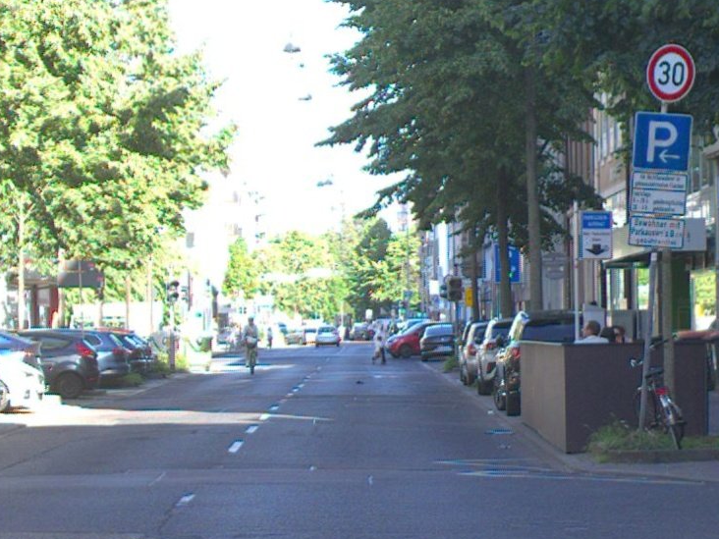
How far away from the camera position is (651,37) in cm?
3714

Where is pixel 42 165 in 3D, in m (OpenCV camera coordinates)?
(-6.15, -2.00, 65.52)

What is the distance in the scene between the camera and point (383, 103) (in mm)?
65293

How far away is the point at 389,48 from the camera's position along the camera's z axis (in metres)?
74.7

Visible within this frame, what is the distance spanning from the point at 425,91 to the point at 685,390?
31.3 metres

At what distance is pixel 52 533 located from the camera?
23910 mm

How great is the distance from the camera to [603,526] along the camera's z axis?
80.8ft

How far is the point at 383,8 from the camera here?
65.2 m

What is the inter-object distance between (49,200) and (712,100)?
29.0m

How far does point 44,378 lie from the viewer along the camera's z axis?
58.1 metres

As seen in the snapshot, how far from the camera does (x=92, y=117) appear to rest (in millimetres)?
63056

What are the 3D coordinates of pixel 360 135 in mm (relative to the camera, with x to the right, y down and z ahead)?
(27, -2986, 75902)

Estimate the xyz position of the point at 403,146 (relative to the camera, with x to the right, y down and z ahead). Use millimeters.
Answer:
(1021, -2816, 78099)

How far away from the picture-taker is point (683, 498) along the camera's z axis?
27994 millimetres
